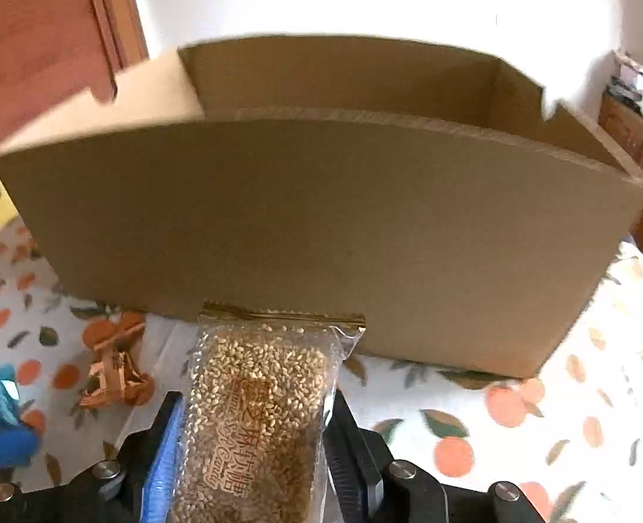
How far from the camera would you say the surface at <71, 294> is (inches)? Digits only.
8.2

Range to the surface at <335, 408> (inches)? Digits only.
3.9

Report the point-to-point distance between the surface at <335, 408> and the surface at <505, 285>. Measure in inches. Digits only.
3.2

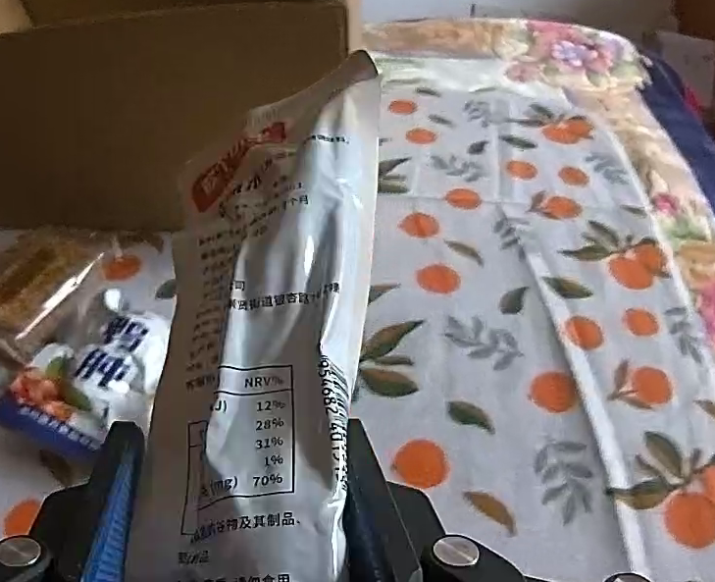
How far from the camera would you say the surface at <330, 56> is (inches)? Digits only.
9.2

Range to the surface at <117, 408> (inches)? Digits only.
8.4

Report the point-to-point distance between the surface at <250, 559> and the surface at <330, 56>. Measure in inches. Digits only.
8.1

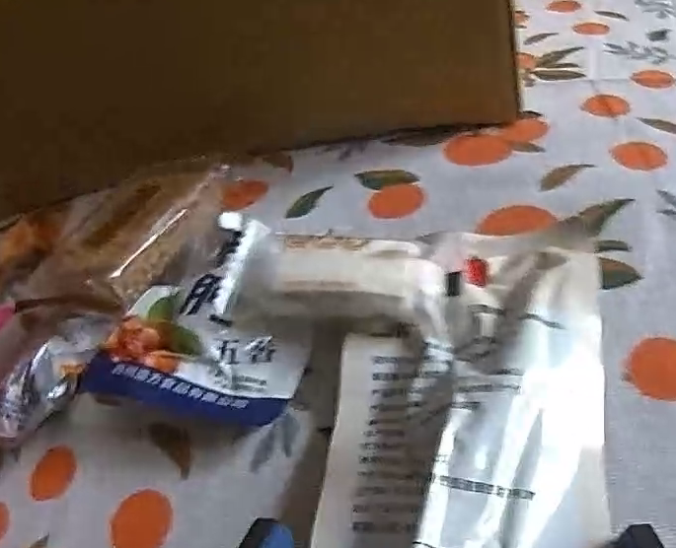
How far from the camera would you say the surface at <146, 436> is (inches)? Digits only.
6.8

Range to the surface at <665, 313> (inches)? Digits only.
5.9

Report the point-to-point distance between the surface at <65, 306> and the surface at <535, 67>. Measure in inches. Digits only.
8.9

